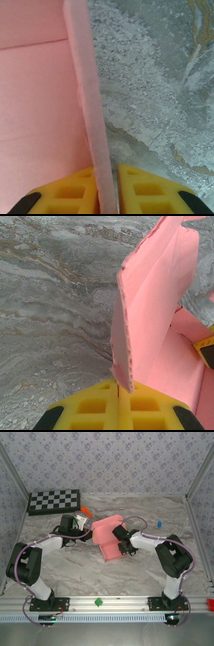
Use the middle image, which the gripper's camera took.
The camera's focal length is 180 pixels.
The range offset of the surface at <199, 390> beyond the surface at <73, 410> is 173 mm.
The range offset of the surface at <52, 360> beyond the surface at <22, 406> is 25 mm.
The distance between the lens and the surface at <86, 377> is 186 mm.
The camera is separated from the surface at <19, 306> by 183 mm.
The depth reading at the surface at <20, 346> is 170 mm.
